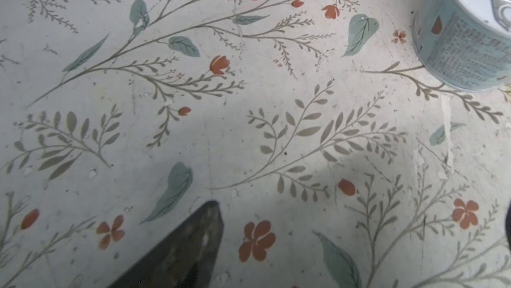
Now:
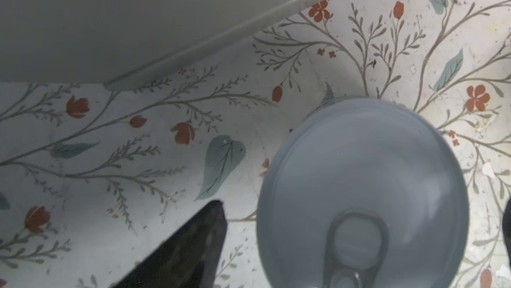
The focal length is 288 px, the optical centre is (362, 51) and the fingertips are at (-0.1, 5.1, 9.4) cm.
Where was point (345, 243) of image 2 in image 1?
out of view
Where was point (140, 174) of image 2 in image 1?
[299, 37]
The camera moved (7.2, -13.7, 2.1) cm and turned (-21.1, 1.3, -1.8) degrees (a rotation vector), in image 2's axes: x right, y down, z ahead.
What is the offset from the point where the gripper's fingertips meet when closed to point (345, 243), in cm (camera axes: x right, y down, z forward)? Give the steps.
In image 1: out of view, so can't triangulate
Depth by eye ≈ 10.1 cm
Right of the camera ≈ -0.6 cm
Down from the camera ≈ 6.3 cm
From the fingertips = (right, down, depth) - fingertips = (-0.6, 6.3, 10.1) - (-0.1, 5.1, 9.4) = (-0.5, 1.2, 0.7) cm
Is that point where the fingertips would close? maybe
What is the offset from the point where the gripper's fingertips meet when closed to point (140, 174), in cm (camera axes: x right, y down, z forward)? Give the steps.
In image 1: (299, 37)
Lens distortion: small
Corrected for the turn = (299, 37) rotated by (21.1, -1.3, 1.8) degrees = (288, -79)
Disparity in y = -79 - 174 = -253 px
Pixels from centre = -79 - 51 = -130 px
Depth = (focal length · move down - pixels from centre · move ahead) / disparity = (288 · (-13.7) - (-130) · 2.1) / (-253) = (-3945.6 - (-273)) / (-253) = -3672.6 / (-253) = 14.5 cm
Right of the camera ≈ -11.3 cm
Down from the camera ≈ 5.8 cm
From the fingertips = (right, down, depth) - fingertips = (-11.3, 5.8, 14.5) - (-0.1, 5.1, 9.4) = (-11.2, 0.7, 5.1) cm
Is that point where the fingertips would close? no
